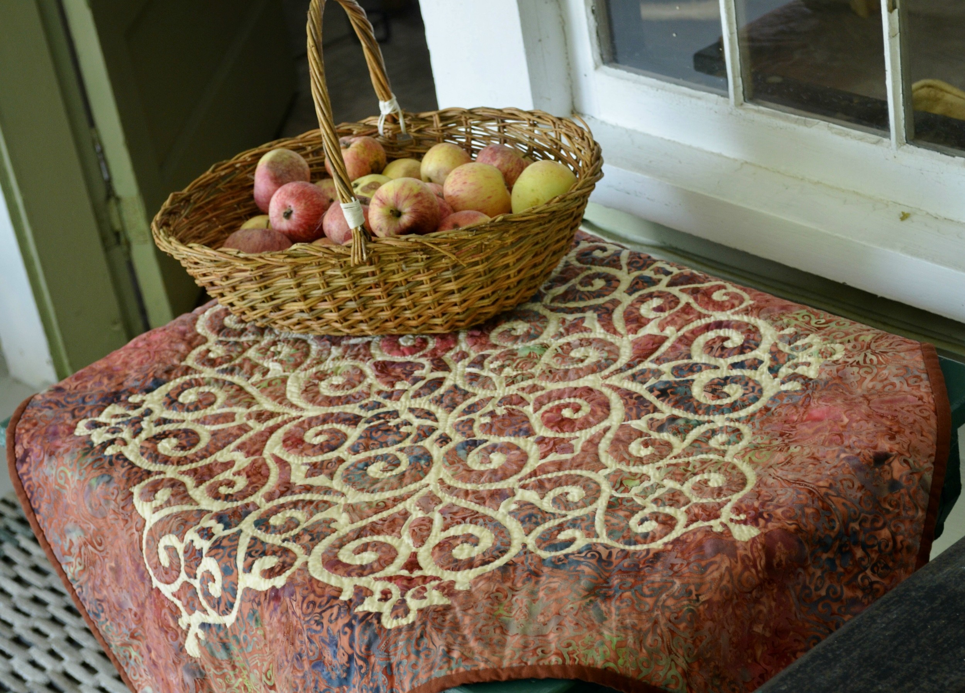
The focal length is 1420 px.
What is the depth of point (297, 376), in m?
1.381
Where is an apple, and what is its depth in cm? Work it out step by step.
Location: (403, 209)
Edges: (369, 213), (438, 203)
Size in the image = sqrt((438 - 369)^2 + (213 - 203)^2) = 70 px
Physical size ≈ 6.8 cm
Depth = focal length * physical size / size in the image = 1420 * 6.8 / 70 = 137.9 cm
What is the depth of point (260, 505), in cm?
120.9
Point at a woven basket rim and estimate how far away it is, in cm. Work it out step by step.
Location: (379, 242)
Edges: (151, 227), (599, 169)
Size in the image = sqrt((599 - 151)^2 + (227 - 169)^2) = 452 px
Physical size ≈ 42.4 cm
Depth = focal length * physical size / size in the image = 1420 * 42.4 / 452 = 133.2 cm
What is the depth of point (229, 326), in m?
1.487
